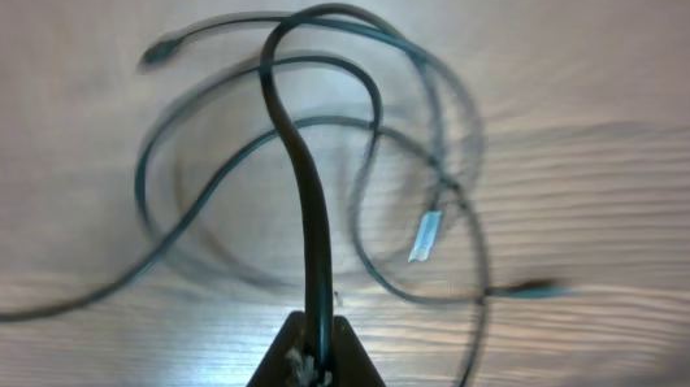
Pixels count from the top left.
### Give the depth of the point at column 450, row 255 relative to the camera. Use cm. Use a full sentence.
The range from the camera to the point at column 450, row 255 is 31cm.

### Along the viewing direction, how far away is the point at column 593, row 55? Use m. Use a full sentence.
Seen from the camera, the point at column 593, row 55 lies at a depth of 0.30m.

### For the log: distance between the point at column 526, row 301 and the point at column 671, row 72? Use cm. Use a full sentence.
The point at column 671, row 72 lies at a distance from the point at column 526, row 301 of about 20cm.

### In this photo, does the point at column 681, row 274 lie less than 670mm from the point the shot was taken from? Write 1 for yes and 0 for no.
1

